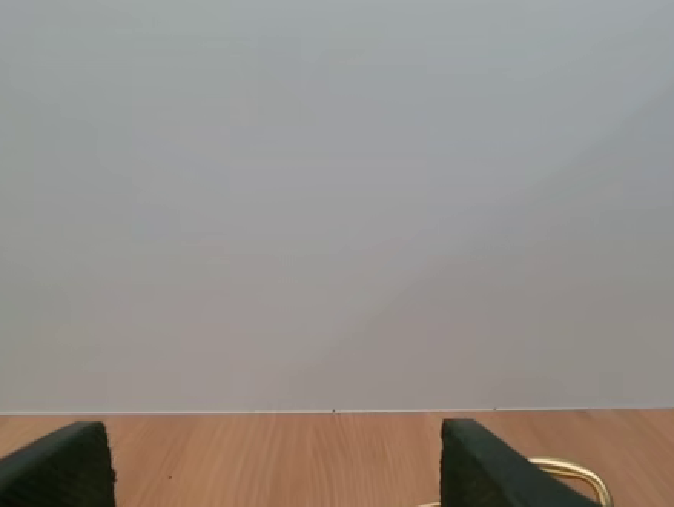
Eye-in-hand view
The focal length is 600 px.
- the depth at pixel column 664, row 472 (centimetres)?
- 41.3 centimetres
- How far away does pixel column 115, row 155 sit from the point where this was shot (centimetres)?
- 45.5 centimetres
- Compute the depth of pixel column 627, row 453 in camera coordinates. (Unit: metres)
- 0.435 metres
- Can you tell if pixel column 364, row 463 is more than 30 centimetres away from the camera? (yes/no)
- Yes
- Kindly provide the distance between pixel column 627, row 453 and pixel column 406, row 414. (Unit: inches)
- 6.8 inches
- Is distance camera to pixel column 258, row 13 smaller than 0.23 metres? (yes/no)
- No
